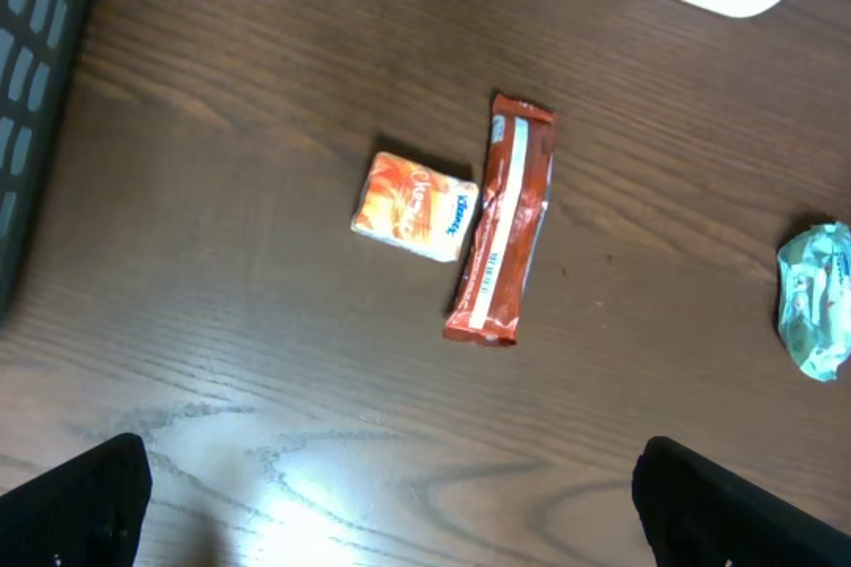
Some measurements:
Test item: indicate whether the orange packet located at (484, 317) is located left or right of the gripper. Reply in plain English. Easy: right.
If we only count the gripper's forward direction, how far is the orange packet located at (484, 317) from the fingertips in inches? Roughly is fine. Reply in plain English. The orange packet located at (484, 317): 9 in.
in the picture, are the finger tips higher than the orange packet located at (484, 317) No.
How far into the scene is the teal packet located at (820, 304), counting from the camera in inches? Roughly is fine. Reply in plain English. 15 in or so.
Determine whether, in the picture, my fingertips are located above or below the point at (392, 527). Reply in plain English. The fingertips appear above the point at (392, 527) in the picture.
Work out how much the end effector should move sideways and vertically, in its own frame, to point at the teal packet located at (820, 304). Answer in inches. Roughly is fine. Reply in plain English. To line the gripper up with the teal packet located at (820, 304) in its own frame, it should move 13 in right and 4 in down.
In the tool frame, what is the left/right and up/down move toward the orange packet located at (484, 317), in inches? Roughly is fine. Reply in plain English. The in-plane displacement from the gripper axis to the orange packet located at (484, 317) amounts to 3 in right and 4 in down.
